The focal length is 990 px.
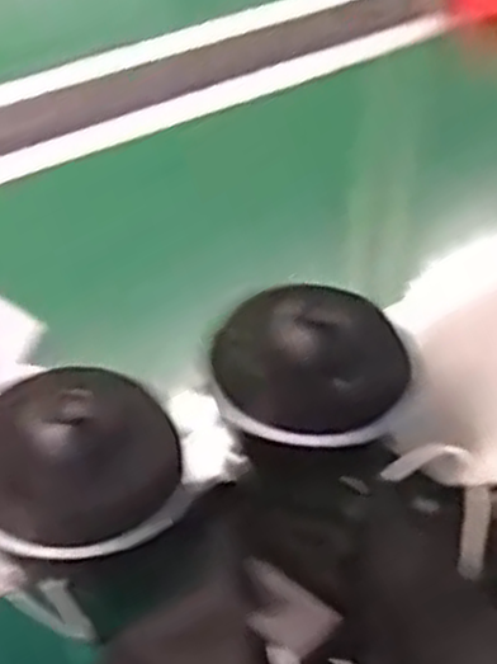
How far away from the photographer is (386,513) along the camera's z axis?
57.4cm

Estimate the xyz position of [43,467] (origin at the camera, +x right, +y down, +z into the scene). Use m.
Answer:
(-0.112, 0.074, 0.531)

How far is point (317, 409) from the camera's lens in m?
0.585

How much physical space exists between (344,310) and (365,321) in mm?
15

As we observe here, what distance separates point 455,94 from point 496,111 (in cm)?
5.4

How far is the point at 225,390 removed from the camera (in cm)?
60.2

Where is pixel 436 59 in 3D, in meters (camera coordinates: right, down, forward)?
(0.222, -0.316, 1.266)

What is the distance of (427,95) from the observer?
1292 millimetres

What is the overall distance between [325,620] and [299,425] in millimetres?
136

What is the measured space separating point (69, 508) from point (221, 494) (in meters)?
0.140

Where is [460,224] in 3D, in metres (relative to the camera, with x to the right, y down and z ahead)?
(0.282, -0.137, 1.379)

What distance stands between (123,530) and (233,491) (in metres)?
0.126

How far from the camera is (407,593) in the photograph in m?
0.535

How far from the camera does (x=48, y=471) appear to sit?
53.1 centimetres

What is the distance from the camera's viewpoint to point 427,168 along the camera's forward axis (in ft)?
4.427

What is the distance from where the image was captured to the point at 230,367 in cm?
60.3

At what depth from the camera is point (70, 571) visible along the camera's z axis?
0.523 metres
